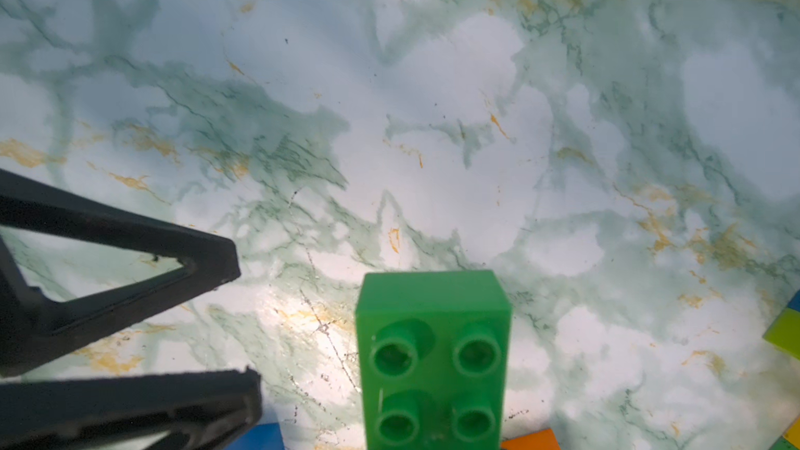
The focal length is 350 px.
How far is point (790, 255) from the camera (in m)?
0.18
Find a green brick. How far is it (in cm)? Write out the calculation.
Pixel: (431, 317)
Opposite edges: (363, 410), (501, 407)
Apparent span = sqrt((501 - 363)^2 + (410 - 407)^2) = 138 px
Physical span: about 3.0 cm
Depth = focal length * physical span / apparent span = 350 * 3.0 / 138 = 7.6 cm
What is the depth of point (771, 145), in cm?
16.6
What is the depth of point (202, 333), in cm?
19.8
